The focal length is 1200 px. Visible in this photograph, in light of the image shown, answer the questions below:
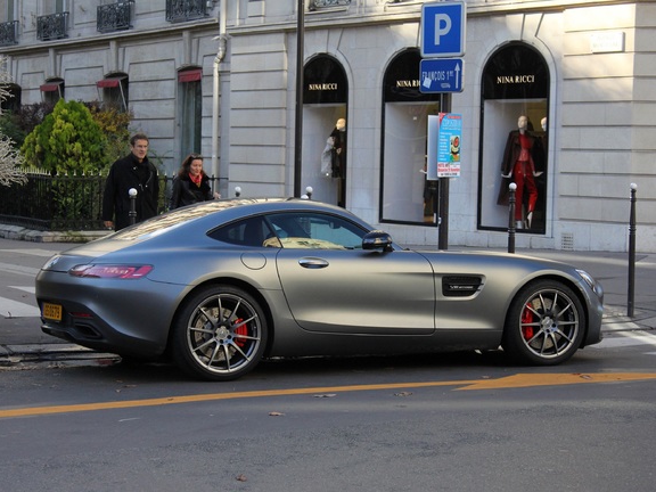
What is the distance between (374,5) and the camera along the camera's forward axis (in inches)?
942

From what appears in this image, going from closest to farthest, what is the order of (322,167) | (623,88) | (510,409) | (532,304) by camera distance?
(510,409)
(532,304)
(623,88)
(322,167)

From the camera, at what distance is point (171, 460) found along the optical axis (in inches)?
233

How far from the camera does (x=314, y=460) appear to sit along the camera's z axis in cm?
597

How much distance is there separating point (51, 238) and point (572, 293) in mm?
14657

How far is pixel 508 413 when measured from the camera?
7188 millimetres

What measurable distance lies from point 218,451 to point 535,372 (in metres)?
3.50

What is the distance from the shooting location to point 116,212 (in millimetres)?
12725

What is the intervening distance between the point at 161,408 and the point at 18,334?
3438mm

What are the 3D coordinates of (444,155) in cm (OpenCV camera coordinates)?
(128, -100, 1319)

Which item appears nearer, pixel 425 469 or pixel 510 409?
pixel 425 469

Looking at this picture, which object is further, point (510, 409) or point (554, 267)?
point (554, 267)

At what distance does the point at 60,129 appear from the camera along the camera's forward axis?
24.1 meters

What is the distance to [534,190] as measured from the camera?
21.5 metres

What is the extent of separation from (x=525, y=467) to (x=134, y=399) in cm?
280

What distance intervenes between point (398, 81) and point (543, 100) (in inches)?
142

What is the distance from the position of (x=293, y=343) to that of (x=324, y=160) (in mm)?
17143

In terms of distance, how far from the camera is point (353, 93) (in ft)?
80.5

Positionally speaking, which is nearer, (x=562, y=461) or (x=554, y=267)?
(x=562, y=461)

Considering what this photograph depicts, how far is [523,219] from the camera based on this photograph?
21668mm

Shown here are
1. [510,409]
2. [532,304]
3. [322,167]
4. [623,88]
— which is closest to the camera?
[510,409]

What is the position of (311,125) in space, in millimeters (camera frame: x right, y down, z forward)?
(-357, -2595, 25873)

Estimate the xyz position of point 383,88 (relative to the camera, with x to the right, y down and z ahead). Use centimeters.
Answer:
(111, -316, 2401)
